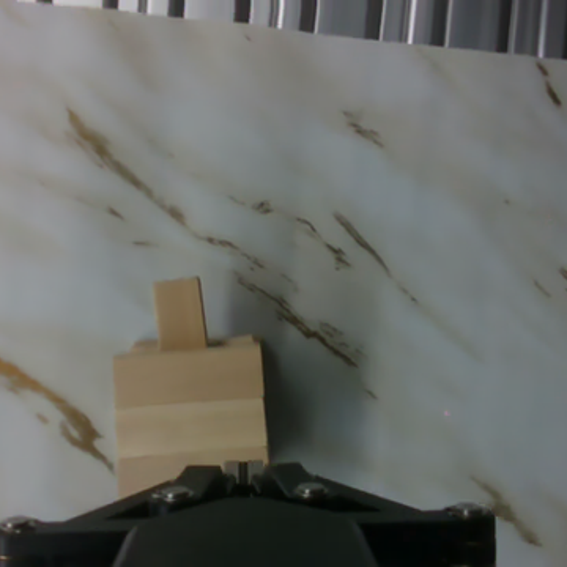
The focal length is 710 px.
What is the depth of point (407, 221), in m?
0.42
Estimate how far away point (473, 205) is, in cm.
42.5
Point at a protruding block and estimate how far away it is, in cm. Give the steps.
Position in the image: (180, 312)
Opposite edges: (177, 279), (183, 349)
Span in pixels = √((183 − 177)² + (349 − 279)²) = 70 px
True span ≈ 3.7 cm
Depth = focal length × true span ÷ span in pixels = 710 × 3.7 ÷ 70 = 37.5 cm
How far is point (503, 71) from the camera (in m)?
0.43
